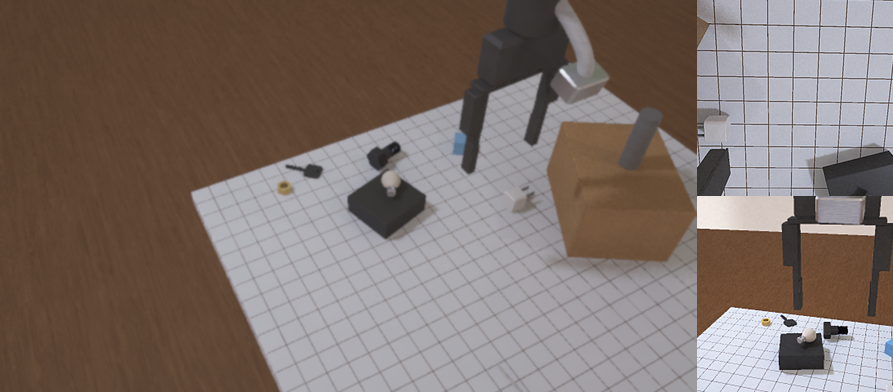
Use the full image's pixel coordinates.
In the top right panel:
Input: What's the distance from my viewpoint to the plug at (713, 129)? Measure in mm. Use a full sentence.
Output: The camera is separated from the plug at (713, 129) by 277 mm.
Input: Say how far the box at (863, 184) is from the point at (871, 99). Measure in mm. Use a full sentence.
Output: The box at (863, 184) and the point at (871, 99) are 93 mm apart.
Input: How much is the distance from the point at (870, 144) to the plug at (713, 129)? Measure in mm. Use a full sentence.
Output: Measured in 3D, the distance from the point at (870, 144) to the plug at (713, 129) is 178 mm.
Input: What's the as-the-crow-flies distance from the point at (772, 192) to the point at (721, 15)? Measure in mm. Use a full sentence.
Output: Taking depth into account, the point at (772, 192) and the point at (721, 15) are 211 mm apart.
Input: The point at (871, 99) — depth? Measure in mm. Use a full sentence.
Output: The point at (871, 99) sits 299 mm from the camera.
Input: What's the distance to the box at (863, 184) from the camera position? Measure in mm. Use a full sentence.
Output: Along the camera's viewing axis, the box at (863, 184) is 287 mm out.
